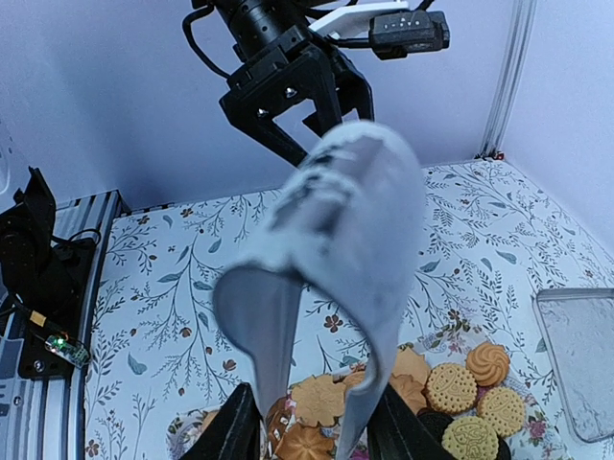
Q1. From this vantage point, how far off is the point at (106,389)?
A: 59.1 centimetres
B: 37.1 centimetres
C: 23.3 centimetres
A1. C

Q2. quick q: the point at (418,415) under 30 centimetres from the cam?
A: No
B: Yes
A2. B

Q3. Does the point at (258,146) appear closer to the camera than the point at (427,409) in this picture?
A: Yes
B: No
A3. B

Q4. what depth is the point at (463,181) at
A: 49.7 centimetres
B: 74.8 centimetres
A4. A

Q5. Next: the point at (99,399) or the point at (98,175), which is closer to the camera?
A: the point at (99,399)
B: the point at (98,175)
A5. A

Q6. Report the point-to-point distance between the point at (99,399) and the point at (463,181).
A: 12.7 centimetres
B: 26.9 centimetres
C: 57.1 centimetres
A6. C

